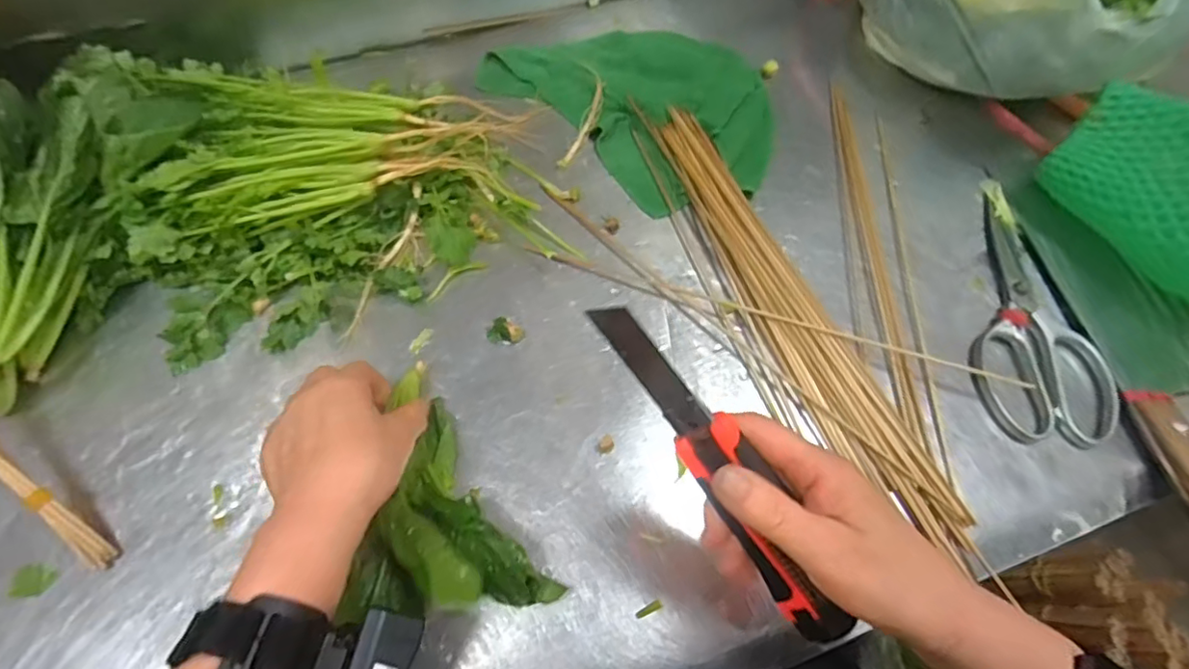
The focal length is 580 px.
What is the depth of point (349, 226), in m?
0.417
